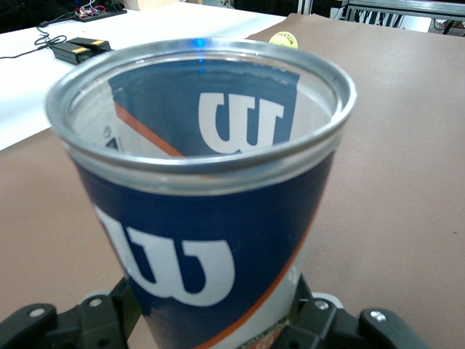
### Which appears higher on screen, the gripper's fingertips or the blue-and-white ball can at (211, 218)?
The blue-and-white ball can at (211, 218) is higher in the camera image.

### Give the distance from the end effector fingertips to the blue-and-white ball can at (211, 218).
The blue-and-white ball can at (211, 218) lies roughly 10.3 cm from the fingertips.

